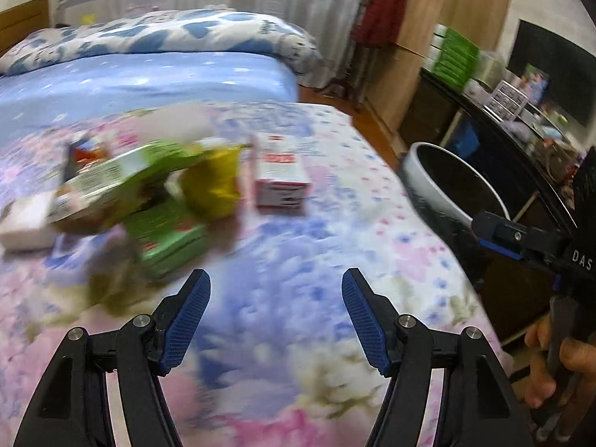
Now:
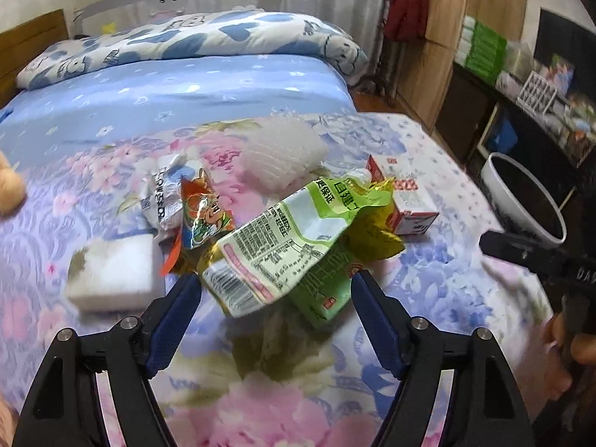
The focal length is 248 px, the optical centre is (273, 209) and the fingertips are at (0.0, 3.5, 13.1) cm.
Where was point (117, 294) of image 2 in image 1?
[22, 231]
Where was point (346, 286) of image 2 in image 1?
[170, 237]
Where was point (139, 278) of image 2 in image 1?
[36, 220]
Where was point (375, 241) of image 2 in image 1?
[209, 200]
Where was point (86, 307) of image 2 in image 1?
[6, 246]
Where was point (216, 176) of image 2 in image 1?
[119, 152]
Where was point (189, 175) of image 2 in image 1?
[87, 147]
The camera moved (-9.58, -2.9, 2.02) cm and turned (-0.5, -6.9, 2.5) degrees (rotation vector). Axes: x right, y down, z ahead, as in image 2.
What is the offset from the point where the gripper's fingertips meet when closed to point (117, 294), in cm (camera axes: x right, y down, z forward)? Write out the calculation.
Same point in image 1: (22, 231)
Lens distortion: noticeable, but triangulation still works here
Without the rotation = (22, 231) rotated by (0.5, 6.9, -2.5) degrees = (77, 236)
Disparity in y = 236 - 294 = -58 px
Pixels from centre = 236 - 209 = 27 px
Depth = (focal length × move down - pixels from centre × move ahead) / disparity = (248 × (-2.9) - 27 × 2.02) / (-58) = (-719.2 - 54.54) / (-58) = -773.74 / (-58) = 13.3 cm
Right of the camera ≈ -10.3 cm
Down from the camera ≈ 5.6 cm
From the fingertips = (right, down, depth) - fingertips = (-10.3, 5.6, 13.3) - (0.0, 3.5, 13.1) = (-10.3, 2.1, 0.2) cm
Between the fingers? no
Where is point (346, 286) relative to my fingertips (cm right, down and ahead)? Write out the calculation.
Same point in image 1: (170, 237)
Lens distortion: too large to triangulate
Depth ≈ 14.6 cm
Right of the camera ≈ 4.6 cm
Down from the camera ≈ 4.8 cm
From the fingertips = (right, down, depth) - fingertips = (4.6, 4.8, 14.6) - (0.0, 3.5, 13.1) = (4.6, 1.3, 1.5) cm
Between the fingers? maybe
